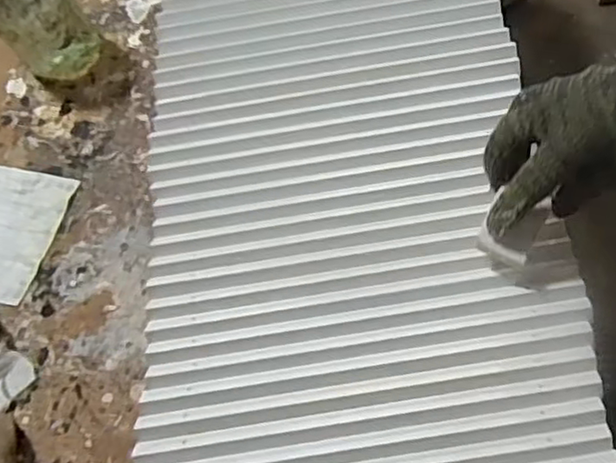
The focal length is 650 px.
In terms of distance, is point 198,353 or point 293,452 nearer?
point 293,452

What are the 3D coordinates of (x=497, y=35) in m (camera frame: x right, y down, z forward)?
(0.155, -0.160, 0.506)

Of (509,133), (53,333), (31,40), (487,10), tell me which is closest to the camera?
(509,133)

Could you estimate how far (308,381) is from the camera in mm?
430

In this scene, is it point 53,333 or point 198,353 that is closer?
point 198,353

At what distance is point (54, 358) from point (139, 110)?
256mm

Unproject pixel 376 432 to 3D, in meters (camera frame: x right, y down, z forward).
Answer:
(0.044, 0.124, 0.406)

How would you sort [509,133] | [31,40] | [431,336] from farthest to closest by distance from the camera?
1. [31,40]
2. [431,336]
3. [509,133]

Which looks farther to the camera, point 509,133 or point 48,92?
point 48,92

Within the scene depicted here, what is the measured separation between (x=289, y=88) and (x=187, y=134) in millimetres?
90

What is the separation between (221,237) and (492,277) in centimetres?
19.9

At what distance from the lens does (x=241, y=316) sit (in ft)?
1.513

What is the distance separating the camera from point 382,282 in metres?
0.445

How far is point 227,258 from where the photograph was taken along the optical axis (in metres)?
0.482

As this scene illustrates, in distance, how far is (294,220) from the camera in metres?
0.481

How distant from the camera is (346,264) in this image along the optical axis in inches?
18.00

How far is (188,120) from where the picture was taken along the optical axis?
54.8cm

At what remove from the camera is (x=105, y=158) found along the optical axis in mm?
681

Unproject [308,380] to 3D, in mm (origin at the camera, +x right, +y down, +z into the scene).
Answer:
(2, 96, 431)

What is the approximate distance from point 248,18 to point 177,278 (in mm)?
246

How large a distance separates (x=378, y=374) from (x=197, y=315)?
0.443 ft

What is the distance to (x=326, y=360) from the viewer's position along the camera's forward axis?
0.433 metres
